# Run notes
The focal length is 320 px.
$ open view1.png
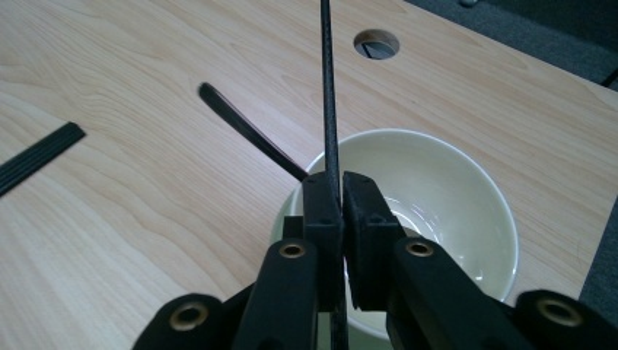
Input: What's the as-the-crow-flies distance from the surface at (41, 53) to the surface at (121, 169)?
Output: They're about 19.2cm apart.
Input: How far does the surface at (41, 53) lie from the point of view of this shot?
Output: Its depth is about 33.7cm.
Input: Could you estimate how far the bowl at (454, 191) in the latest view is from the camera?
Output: Depth: 20.2cm.
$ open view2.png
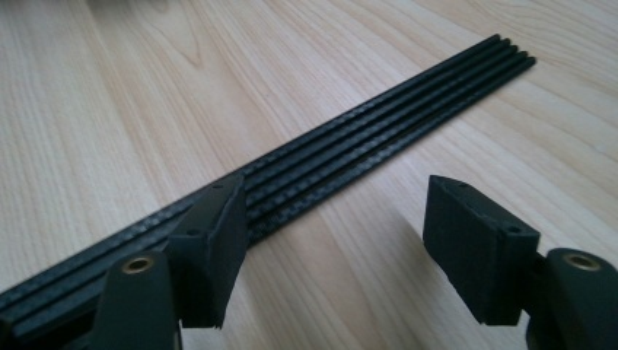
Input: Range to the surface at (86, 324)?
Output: Its depth is about 9.8cm.
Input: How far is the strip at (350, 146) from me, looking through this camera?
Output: That's 12.2cm.
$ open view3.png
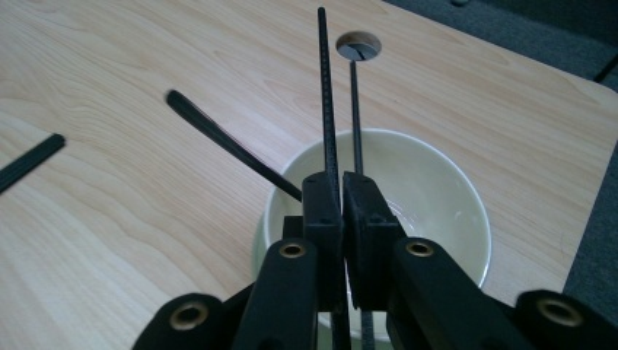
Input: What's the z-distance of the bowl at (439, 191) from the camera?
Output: Its depth is about 19.8cm.
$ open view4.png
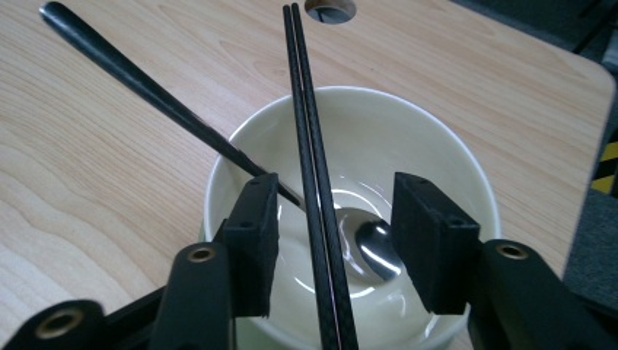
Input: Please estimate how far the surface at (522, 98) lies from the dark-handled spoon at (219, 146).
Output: 25.4cm or so.
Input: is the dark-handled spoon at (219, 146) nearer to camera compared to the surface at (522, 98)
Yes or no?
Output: yes
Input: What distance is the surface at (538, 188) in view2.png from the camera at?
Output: Around 11.5cm.
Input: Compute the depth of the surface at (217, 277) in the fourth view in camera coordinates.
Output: Depth: 6.0cm.
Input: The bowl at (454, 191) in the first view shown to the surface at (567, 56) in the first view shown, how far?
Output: Looks like 147.7cm.
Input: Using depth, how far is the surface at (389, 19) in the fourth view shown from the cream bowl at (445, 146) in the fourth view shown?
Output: They're about 19.8cm apart.
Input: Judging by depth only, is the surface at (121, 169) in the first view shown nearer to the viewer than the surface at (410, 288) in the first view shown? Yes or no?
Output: no
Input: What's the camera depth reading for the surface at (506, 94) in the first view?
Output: Roughly 30.7cm.
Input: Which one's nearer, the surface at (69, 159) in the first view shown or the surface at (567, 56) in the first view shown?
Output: Looks like the surface at (69, 159) in the first view shown.
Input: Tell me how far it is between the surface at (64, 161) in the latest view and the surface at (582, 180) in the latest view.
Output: roughly 35.9cm
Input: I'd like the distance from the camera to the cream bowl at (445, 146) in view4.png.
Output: It's roughly 15.1cm from the lens.
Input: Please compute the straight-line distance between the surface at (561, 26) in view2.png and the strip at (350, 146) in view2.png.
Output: About 12.6cm.
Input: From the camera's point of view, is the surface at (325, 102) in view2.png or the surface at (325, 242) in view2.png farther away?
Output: The more distant is the surface at (325, 102) in view2.png.
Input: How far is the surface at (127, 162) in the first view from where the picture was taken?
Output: Close to 27.1cm.
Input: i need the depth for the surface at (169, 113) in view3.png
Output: I'd say 30.5cm.
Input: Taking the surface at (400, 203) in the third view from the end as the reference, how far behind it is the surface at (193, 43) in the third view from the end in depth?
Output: 4.3cm behind.
